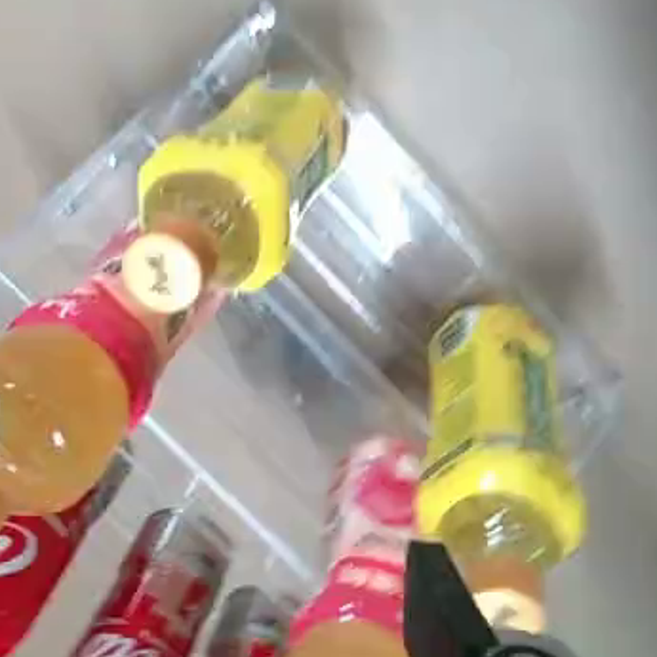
Left or right: where is the bottle located at <35, 416> relative to the jaws?

left

Robot, how far forward along the gripper's pointing direction is the bottle located at <35, 416> from your fingertips?

3.9 inches

